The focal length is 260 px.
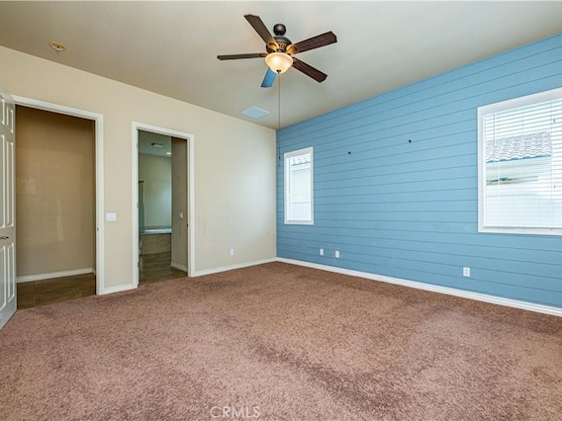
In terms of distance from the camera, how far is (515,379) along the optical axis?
1785 mm

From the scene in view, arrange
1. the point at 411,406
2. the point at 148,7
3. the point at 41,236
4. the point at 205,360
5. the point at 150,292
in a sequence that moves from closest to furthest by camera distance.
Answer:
the point at 411,406, the point at 205,360, the point at 148,7, the point at 150,292, the point at 41,236

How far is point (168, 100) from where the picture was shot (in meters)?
4.49

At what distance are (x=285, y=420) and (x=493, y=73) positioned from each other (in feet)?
14.1

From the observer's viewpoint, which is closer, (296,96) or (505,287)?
(505,287)

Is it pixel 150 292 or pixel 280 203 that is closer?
pixel 150 292

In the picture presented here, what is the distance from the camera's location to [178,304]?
11.0ft

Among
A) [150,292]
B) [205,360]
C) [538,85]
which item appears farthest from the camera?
[150,292]

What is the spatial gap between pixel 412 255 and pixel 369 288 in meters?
0.83

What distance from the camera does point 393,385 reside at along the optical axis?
1744 mm

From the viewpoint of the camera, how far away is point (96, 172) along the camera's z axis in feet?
12.5

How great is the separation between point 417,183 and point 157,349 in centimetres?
389

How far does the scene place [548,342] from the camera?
228 cm

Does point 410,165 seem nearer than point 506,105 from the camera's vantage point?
No

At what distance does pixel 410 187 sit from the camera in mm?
4024

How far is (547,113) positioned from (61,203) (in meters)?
7.56

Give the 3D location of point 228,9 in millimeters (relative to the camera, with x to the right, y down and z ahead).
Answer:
(-499, -1909, 2503)

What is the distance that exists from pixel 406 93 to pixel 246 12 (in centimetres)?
273

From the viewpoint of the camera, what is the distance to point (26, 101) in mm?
3274

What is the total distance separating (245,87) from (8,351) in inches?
157

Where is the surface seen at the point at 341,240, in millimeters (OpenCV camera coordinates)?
(1155, 571, 4935)

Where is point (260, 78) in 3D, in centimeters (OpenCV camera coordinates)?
(-29, -191, 380)

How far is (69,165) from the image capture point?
513cm
